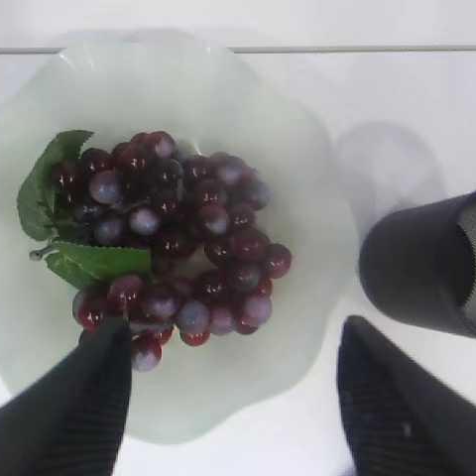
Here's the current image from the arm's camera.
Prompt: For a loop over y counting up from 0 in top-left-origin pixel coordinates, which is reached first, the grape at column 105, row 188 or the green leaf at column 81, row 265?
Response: The grape

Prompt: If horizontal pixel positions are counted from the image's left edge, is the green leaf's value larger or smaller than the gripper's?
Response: Smaller

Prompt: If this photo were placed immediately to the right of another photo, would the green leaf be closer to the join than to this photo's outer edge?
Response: Yes

